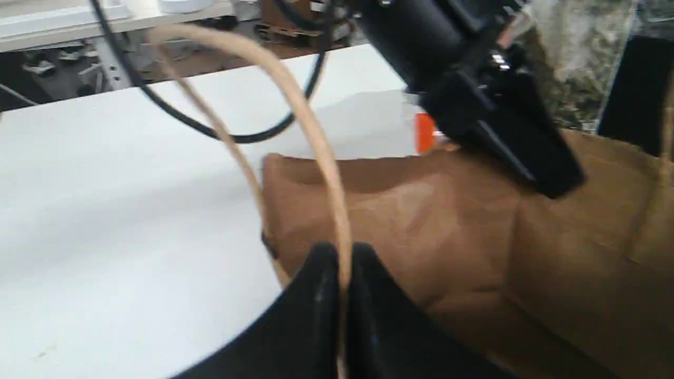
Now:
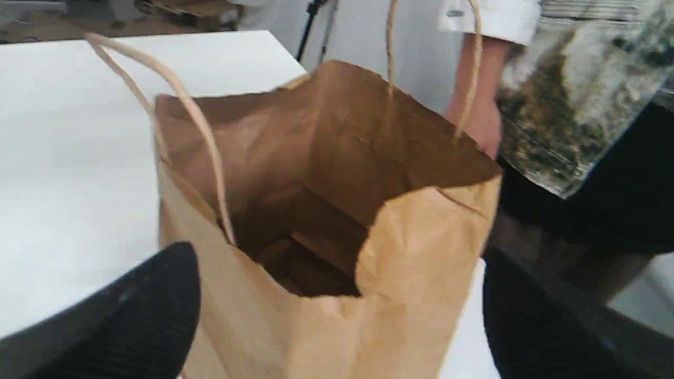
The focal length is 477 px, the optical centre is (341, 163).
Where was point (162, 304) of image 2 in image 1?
on the gripper
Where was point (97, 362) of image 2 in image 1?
on the gripper
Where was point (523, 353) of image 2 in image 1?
on the gripper
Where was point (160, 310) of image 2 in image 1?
on the gripper
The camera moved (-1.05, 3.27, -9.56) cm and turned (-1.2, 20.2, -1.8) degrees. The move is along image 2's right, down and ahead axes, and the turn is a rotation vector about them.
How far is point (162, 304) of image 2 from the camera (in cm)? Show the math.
In image 1: it moves with the camera, so can't triangulate
Depth ~ 9.7 cm
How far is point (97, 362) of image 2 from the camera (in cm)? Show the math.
In image 1: it moves with the camera, so can't triangulate
Depth ~ 7.2 cm
